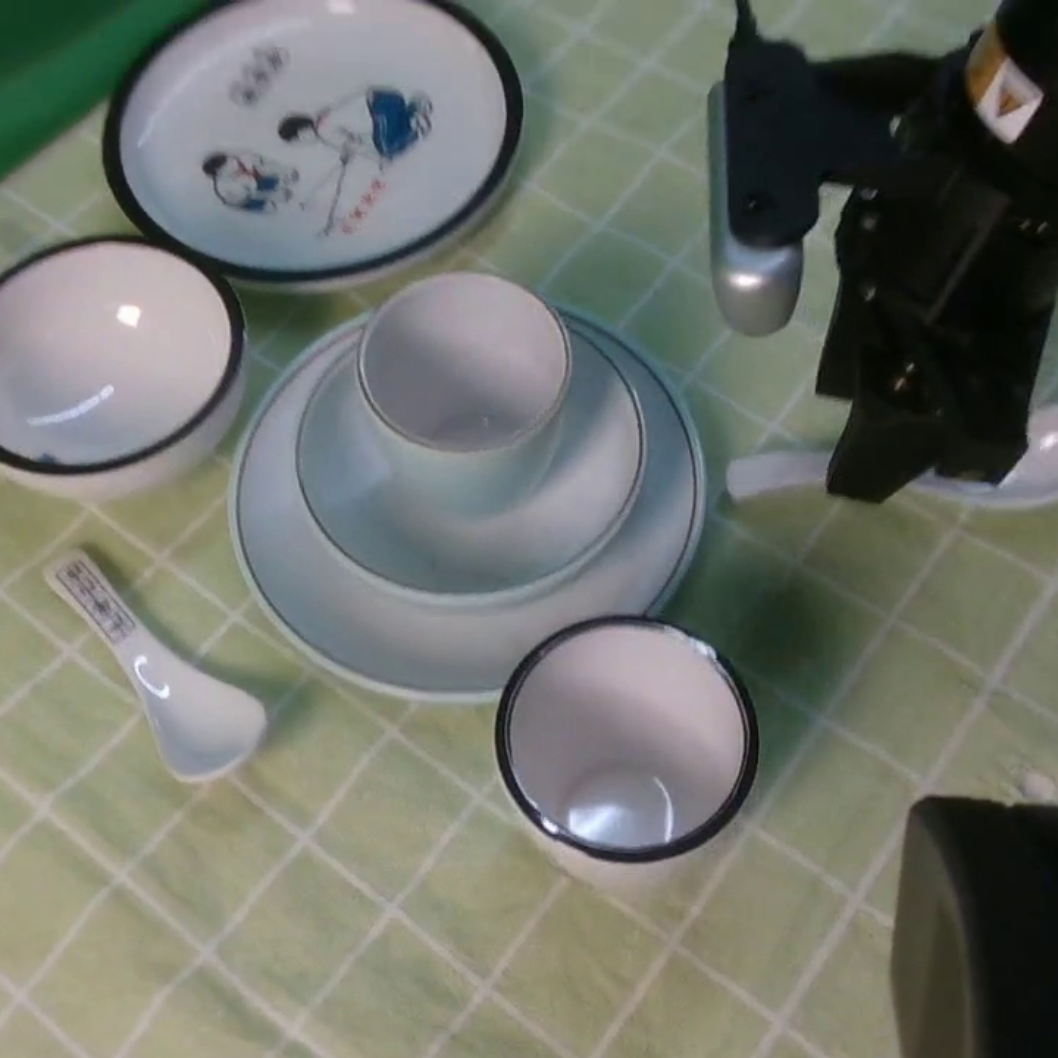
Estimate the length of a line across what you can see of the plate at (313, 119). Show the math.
Real size ≈ 18.7 cm
Edges: (103, 144), (517, 144)
Size in the image = 517 − 103 = 414 px
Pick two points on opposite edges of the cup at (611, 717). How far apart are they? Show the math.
Real size ≈ 8.0 cm
Edges: (558, 631), (700, 859)
Size in the image = √((700 − 558)² + (859 − 631)²) = 269 px
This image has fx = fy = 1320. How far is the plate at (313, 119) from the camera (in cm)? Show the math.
Distance from the camera = focal length × real size ÷ size in the image = 1320 × 18.7 ÷ 414 = 59.6 cm
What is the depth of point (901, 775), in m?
0.459
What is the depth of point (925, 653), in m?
0.482
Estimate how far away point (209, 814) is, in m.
0.462
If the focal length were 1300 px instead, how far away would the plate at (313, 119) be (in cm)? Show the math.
Distance from the camera = focal length × real size ÷ size in the image = 1300 × 18.7 ÷ 414 = 58.7 cm
